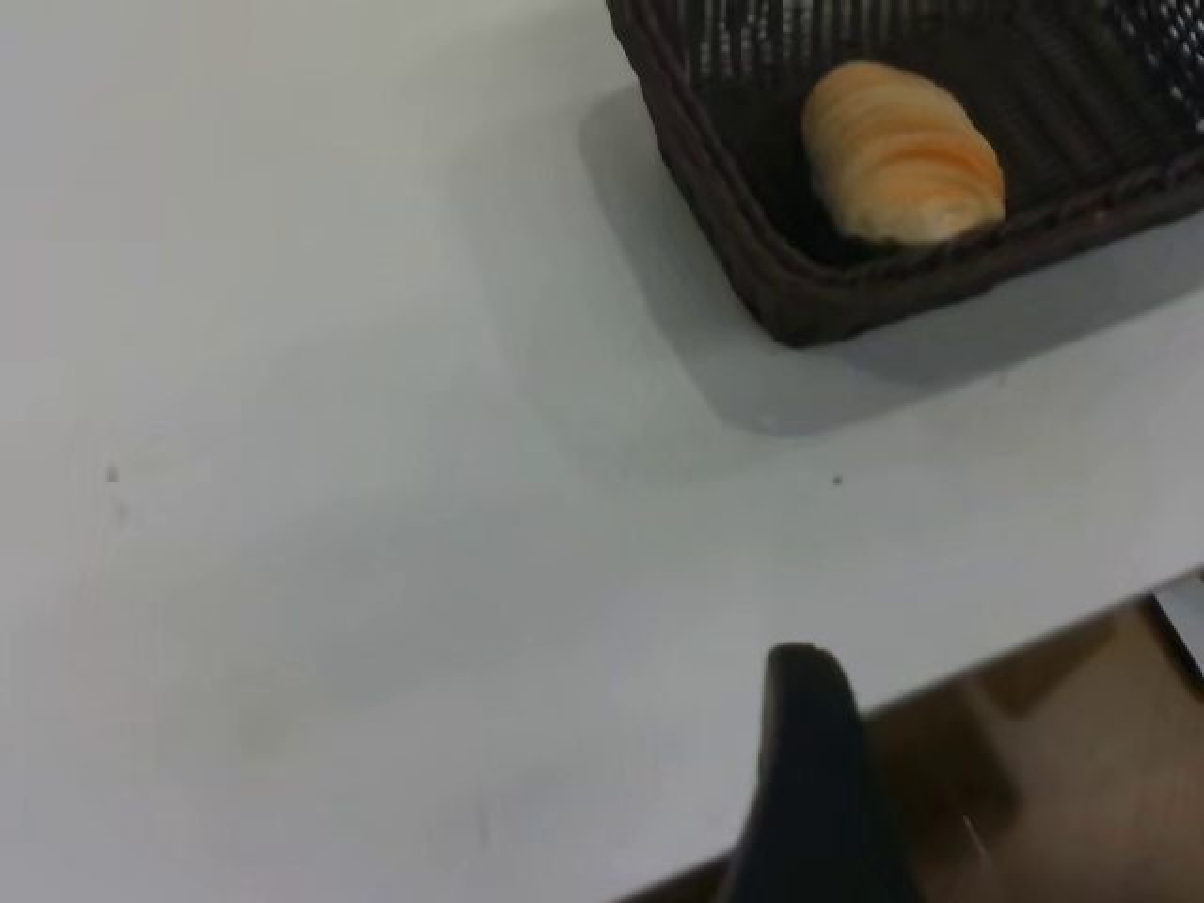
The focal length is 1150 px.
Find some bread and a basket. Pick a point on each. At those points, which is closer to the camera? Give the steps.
Bread: pixel (900, 155), depth: about 46.4 cm
Basket: pixel (755, 247), depth: about 41.2 cm
Compare the depths: 41.2 < 46.4
Closer: basket
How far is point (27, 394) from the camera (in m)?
0.495
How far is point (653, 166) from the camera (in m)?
0.551
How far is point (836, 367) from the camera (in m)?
0.505
